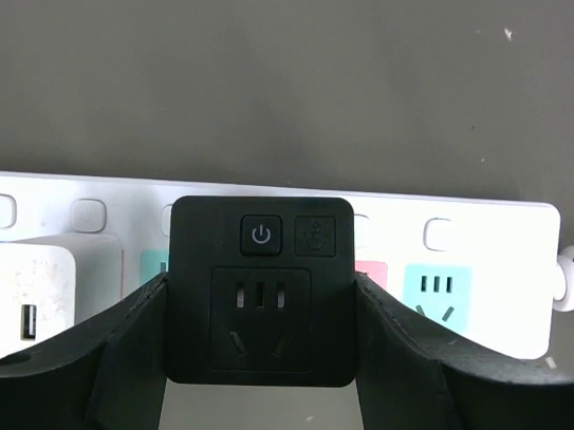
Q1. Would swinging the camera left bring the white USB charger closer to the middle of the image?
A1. yes

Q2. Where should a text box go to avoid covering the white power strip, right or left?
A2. left

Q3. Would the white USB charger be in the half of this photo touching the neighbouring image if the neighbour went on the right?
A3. no

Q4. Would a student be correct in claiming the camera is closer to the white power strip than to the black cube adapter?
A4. no

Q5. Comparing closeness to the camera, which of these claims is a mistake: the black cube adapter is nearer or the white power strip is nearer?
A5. the white power strip is nearer

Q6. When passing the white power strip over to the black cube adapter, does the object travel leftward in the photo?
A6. yes

